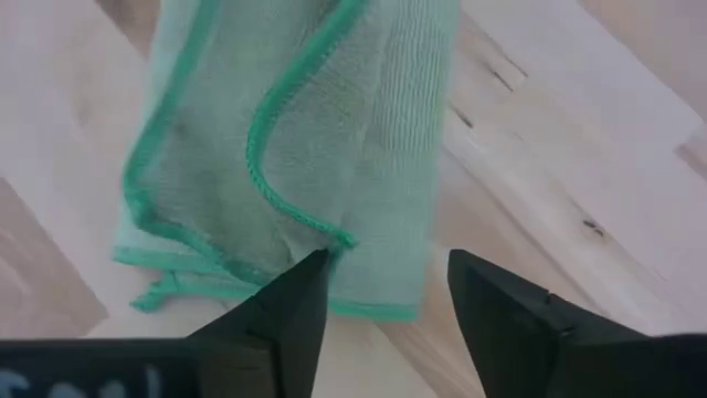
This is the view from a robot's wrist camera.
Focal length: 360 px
From the tips of the fingers, how far forward along the approach axis is the light green microfiber towel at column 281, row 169? A rough figure will do. -> About 6 cm.
hmm, the light green microfiber towel... left of my hand or right? -> Looks like left.
